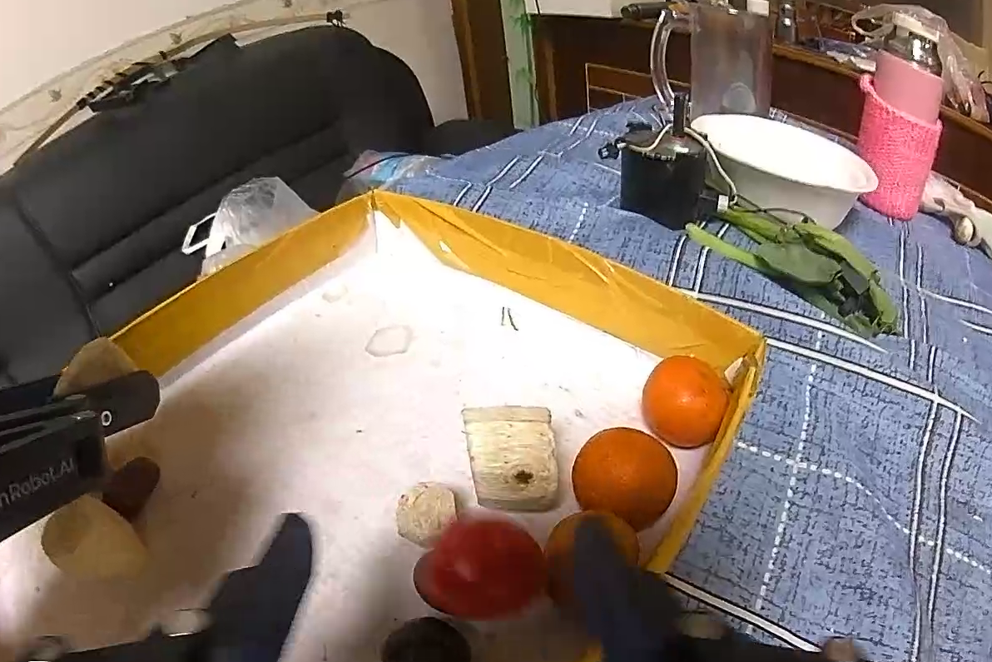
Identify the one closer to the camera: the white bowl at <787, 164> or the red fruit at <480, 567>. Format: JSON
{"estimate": "red fruit"}

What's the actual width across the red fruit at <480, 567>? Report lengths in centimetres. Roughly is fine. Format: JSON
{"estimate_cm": 3}

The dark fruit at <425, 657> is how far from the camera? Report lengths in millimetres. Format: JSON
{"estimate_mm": 128}

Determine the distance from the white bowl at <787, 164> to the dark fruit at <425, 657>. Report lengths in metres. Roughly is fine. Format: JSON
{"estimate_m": 0.42}

